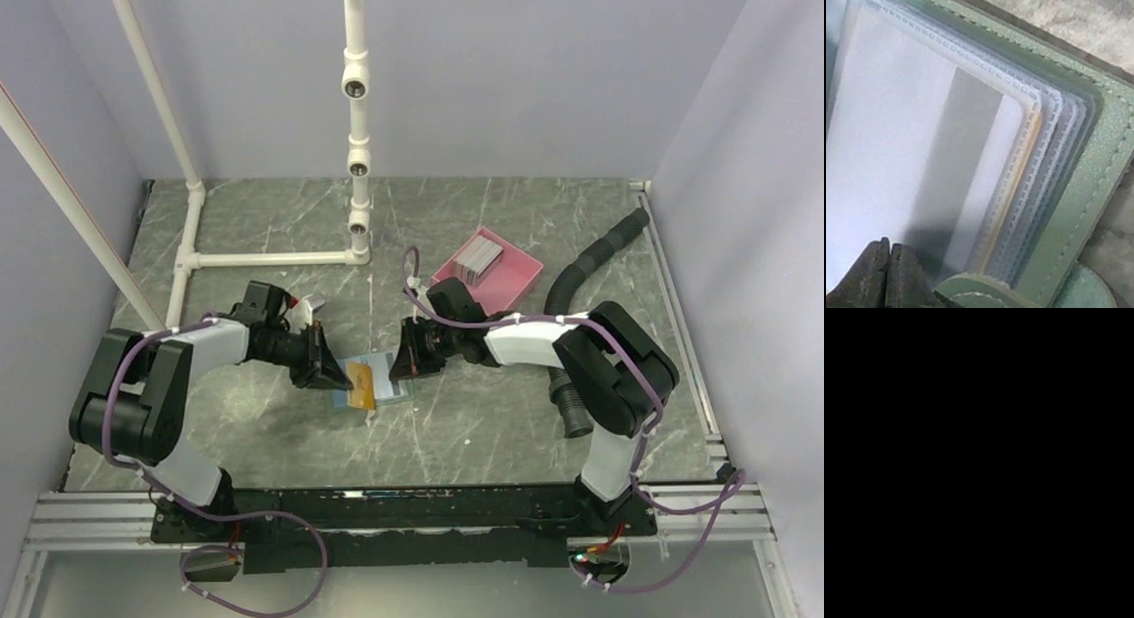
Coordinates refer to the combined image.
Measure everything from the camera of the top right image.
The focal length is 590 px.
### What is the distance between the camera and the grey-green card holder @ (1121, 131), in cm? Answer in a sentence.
Seen from the camera, the grey-green card holder @ (1121, 131) lies at a depth of 12.0 cm.

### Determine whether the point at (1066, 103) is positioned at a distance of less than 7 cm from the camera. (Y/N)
N

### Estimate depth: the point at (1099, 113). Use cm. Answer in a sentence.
In this image, the depth of the point at (1099, 113) is roughly 12.1 cm.

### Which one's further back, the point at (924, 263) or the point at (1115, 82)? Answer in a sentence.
Between the point at (924, 263) and the point at (1115, 82), the object deeper in the scene is the point at (924, 263).

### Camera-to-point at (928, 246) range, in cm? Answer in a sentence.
Measured from the camera, the point at (928, 246) is 14.5 cm away.

